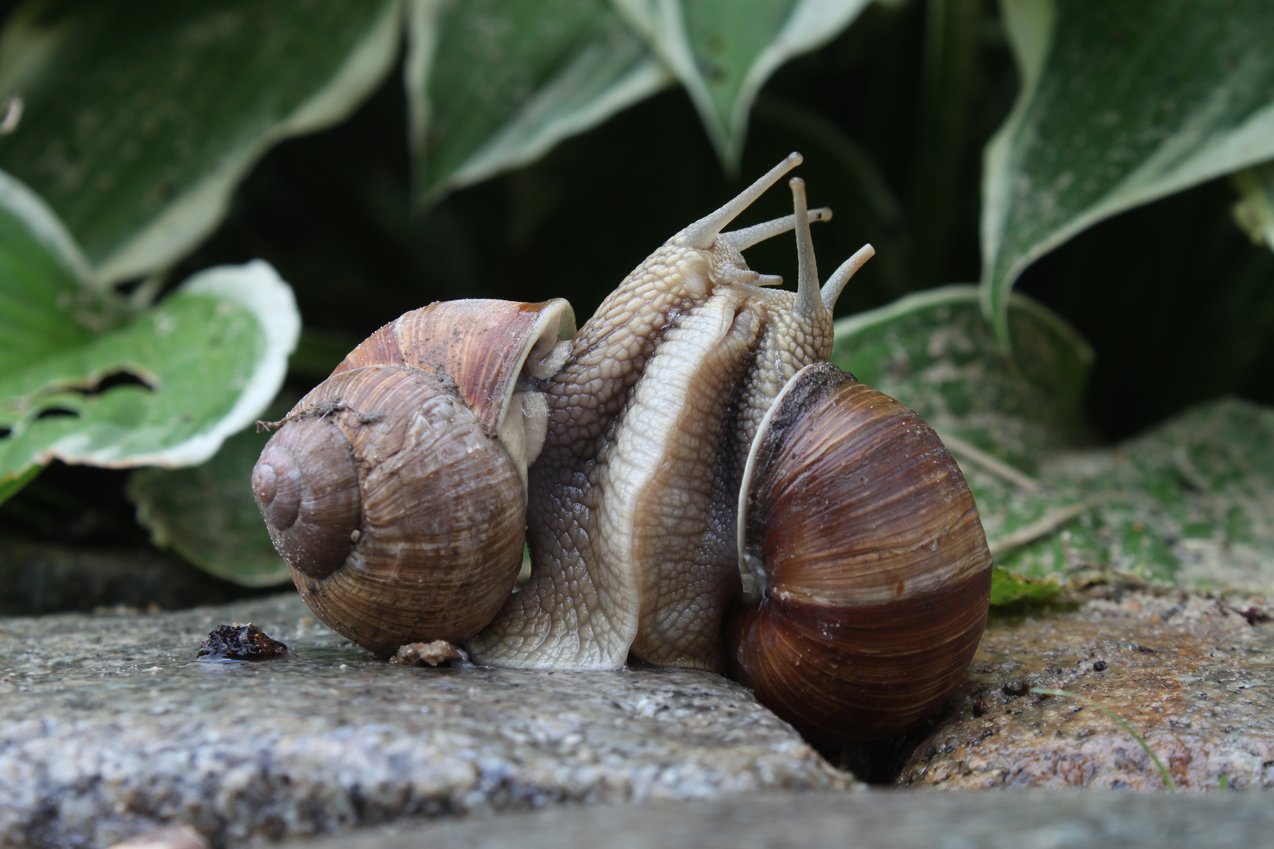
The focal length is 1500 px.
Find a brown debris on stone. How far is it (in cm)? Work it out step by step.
Location: (240, 645)
Endpoints: (201, 645), (287, 647)
Size in pixels = √((287 − 201)² + (647 − 645)²) = 86 px
Physical size ≈ 1.0 cm
Distance from the camera = focal length × physical size ÷ size in pixels = 1500 × 1.0 ÷ 86 = 17.4 cm
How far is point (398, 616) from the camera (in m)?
0.173
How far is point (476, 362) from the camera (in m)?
0.178
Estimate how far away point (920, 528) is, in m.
0.163
